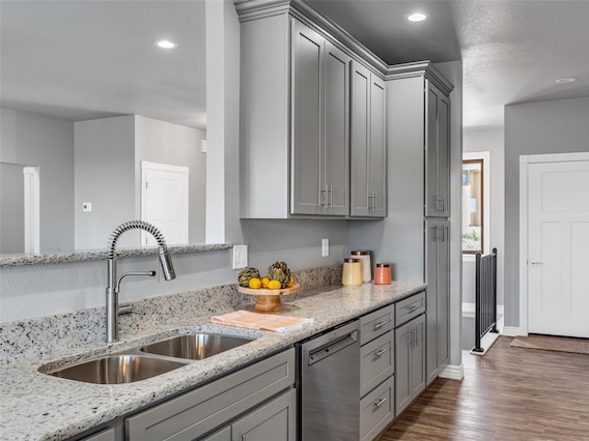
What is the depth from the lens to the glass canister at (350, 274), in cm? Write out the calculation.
Opposite edges: (352, 257), (352, 286)
True span across the line of sight ~ 20.4 cm
Apparent span = 286 - 257 = 29 px
Focal length ~ 510 px
Distance from the camera = focal length * true span / apparent span = 510 * 20.4 / 29 = 358.8 cm
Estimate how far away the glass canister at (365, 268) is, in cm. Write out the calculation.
Opposite edges: (362, 250), (364, 283)
True span across the line of sight ~ 24.3 cm
Apparent span = sqrt((364 - 362)**2 + (283 - 250)**2) = 33 px
Distance from the camera = focal length * true span / apparent span = 510 * 24.3 / 33 = 375.5 cm
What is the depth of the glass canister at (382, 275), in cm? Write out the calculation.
Opposite edges: (382, 263), (382, 285)
True span across the line of sight ~ 15.8 cm
Apparent span = 285 - 263 = 22 px
Distance from the camera = focal length * true span / apparent span = 510 * 15.8 / 22 = 366.3 cm
